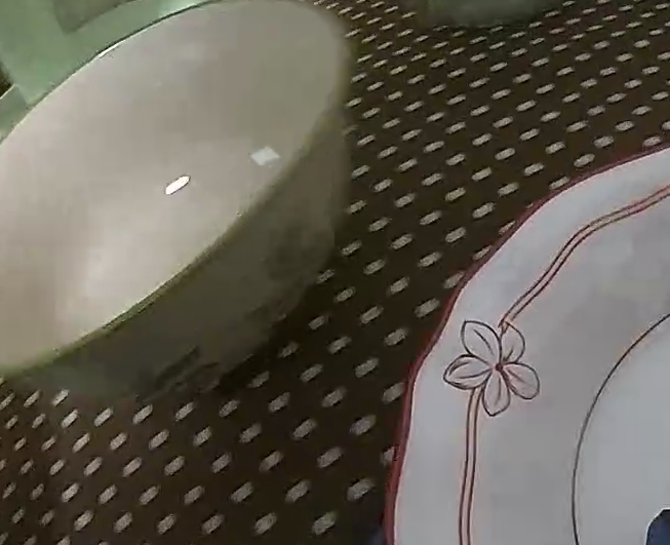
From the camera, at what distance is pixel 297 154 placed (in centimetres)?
11.7

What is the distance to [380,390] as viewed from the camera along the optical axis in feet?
0.53

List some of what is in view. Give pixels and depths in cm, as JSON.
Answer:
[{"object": "cream ceramic bowl", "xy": [145, 205], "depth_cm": 19.2}]

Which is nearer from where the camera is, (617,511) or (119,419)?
(617,511)

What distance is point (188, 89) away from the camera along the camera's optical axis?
0.19 metres

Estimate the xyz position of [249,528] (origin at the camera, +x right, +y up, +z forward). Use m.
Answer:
(-0.024, -0.063, 0.150)

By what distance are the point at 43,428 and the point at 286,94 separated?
13.5 centimetres

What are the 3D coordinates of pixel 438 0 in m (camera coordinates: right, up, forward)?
(0.037, 0.114, 0.245)

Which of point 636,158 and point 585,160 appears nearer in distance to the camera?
point 636,158

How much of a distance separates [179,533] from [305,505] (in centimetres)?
3.8

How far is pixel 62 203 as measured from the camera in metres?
0.19

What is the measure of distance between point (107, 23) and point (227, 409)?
273 millimetres

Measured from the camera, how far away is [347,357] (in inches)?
6.72

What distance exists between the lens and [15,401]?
0.21 metres

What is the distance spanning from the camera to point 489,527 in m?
0.10

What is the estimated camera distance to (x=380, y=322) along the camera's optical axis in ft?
0.57

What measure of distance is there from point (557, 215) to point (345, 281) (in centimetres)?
7.3

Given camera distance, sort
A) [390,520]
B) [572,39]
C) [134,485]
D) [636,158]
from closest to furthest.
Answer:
[390,520]
[636,158]
[134,485]
[572,39]
